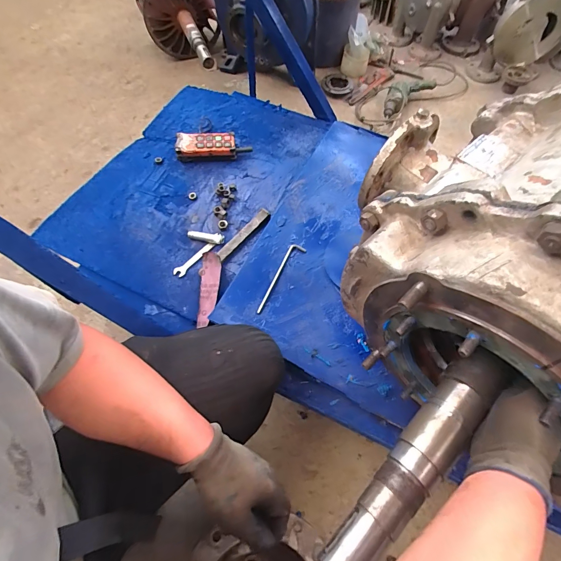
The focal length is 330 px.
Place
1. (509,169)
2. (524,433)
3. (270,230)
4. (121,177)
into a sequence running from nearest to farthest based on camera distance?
(524,433) → (509,169) → (270,230) → (121,177)

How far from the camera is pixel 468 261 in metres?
0.334

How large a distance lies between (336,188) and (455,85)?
1.071 meters

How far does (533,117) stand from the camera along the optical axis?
0.512 m

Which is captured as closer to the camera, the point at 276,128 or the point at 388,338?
the point at 388,338

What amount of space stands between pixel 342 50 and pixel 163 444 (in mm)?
1619

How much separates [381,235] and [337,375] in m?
0.334

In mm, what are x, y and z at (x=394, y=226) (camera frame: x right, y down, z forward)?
(149, -71, 425)

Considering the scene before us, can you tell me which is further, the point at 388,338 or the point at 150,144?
the point at 150,144

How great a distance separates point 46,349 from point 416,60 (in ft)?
5.967

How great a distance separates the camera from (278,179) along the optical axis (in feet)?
2.876

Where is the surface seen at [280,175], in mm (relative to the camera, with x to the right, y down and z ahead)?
(-1, -288, 881)

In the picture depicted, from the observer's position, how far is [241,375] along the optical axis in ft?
1.651

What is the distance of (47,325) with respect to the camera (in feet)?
1.220

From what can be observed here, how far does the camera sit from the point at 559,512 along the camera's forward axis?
56.1 centimetres

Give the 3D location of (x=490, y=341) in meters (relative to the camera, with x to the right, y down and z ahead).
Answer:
(0.215, 0.061, 0.338)

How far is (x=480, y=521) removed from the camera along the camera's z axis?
0.284m

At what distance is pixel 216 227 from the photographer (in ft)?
2.629

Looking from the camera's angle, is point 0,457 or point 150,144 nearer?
point 0,457

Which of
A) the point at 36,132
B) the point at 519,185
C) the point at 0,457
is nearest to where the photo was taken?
the point at 0,457

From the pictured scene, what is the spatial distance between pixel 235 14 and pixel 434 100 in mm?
864

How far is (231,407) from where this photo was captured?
0.495 m

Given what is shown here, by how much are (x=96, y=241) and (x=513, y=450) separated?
85.1 cm
